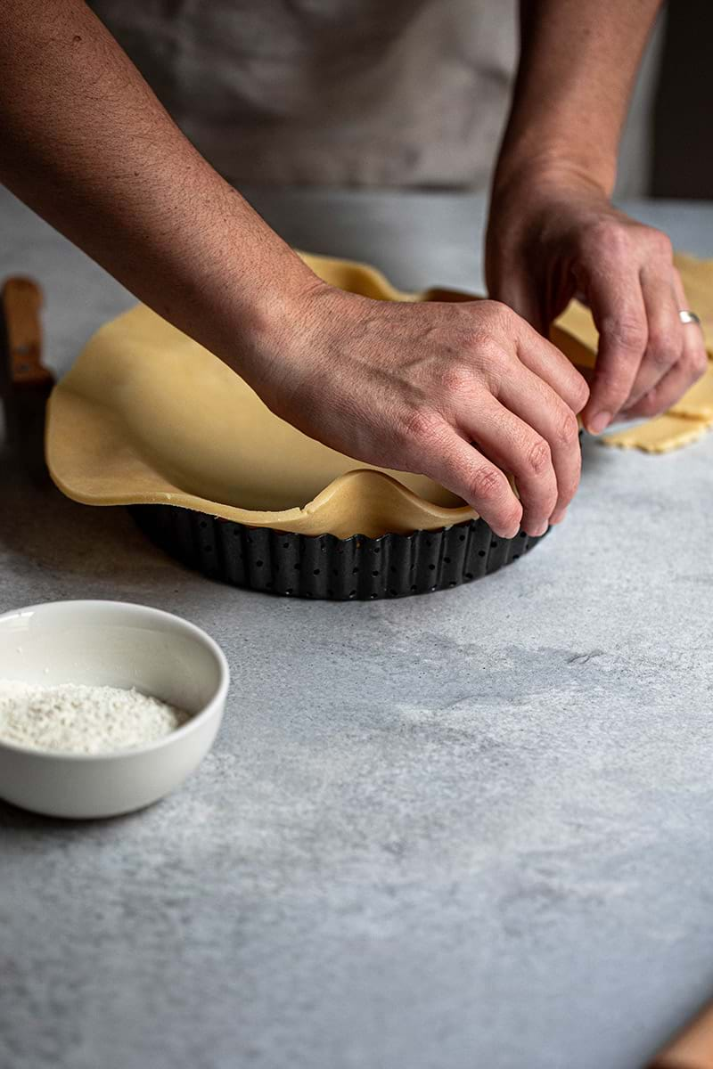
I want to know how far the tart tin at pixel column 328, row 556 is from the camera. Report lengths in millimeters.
859
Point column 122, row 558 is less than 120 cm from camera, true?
Yes
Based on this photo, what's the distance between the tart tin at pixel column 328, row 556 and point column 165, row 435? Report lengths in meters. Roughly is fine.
0.16
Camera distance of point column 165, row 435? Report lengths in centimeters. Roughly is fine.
97
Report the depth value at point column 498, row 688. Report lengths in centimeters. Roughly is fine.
82
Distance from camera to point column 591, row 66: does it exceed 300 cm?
No
